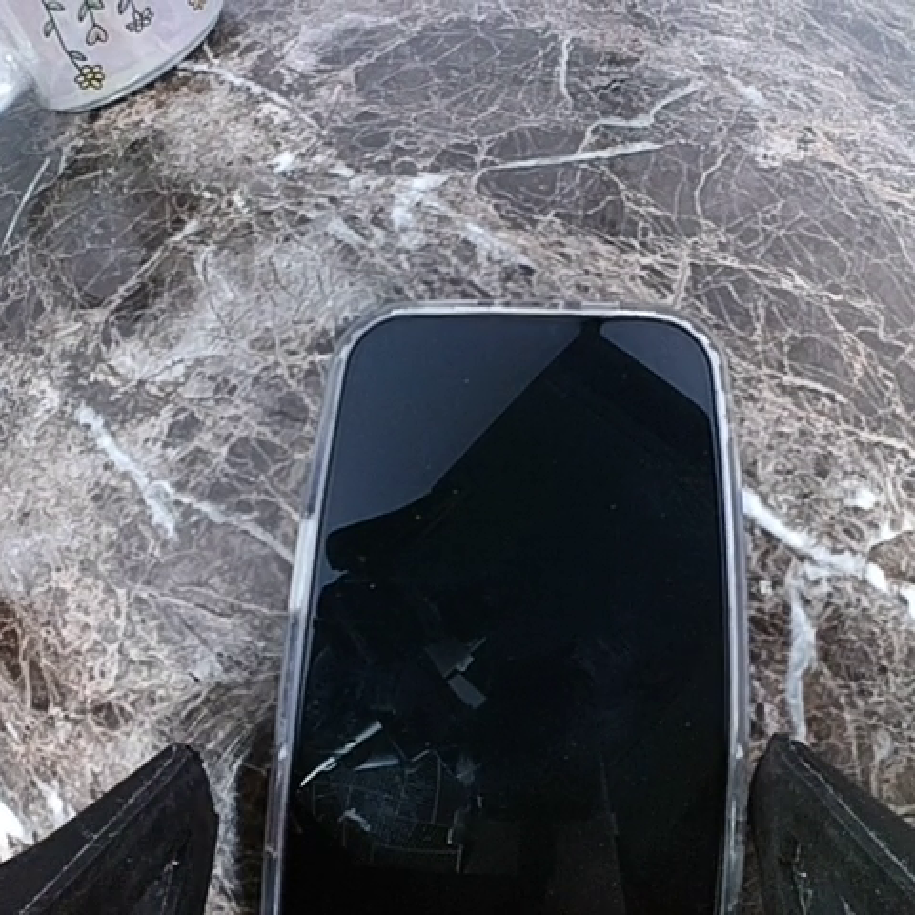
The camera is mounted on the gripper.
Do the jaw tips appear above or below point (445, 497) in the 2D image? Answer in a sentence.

The jaw tips appear below point (445, 497) in the 2D image.

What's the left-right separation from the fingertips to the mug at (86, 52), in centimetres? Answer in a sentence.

The horizontal offset in the image from the tool tip to the mug at (86, 52) is 13.3 cm left.

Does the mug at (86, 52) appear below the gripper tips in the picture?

No.

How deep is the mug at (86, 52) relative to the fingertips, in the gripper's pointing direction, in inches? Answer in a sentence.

The axial distance from the jaws to the mug at (86, 52) is 5.6 in.

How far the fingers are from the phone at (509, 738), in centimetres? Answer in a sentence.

The distance separating the phone at (509, 738) from the fingertips is 1.0 cm.

